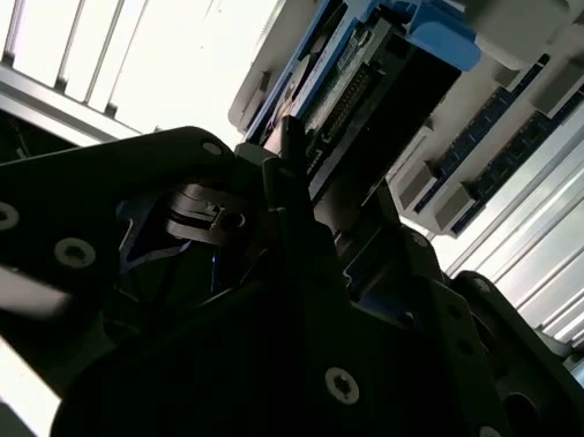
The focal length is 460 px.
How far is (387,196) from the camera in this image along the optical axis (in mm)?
142

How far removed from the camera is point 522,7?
0.164 metres

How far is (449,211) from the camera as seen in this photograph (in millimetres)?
354

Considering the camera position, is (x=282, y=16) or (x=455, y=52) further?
(x=282, y=16)

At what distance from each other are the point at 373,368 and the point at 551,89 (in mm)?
301

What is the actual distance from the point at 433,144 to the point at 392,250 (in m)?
0.235

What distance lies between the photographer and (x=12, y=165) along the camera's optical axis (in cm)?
7.9

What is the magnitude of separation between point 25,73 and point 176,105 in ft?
0.367

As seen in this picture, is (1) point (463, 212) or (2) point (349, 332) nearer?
(2) point (349, 332)

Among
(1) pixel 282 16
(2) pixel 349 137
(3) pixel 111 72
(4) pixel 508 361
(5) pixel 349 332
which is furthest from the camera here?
(3) pixel 111 72

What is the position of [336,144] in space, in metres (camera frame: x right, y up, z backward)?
(0.013, 0.022, -0.134)

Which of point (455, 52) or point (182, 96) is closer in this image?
point (455, 52)

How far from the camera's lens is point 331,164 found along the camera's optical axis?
0.436 ft

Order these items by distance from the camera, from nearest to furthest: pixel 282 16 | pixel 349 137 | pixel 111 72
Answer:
pixel 349 137 < pixel 282 16 < pixel 111 72

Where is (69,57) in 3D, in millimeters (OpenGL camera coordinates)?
(-160, 116, -320)

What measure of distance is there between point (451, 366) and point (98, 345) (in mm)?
59

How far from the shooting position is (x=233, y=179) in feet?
0.375

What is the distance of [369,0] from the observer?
146 millimetres

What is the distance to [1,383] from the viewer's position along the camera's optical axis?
0.228 ft

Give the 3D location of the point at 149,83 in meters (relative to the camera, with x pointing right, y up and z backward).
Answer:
(-0.104, 0.099, -0.328)

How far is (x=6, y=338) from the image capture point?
0.216 feet

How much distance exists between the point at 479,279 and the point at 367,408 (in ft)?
0.247

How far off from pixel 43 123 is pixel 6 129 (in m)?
1.080
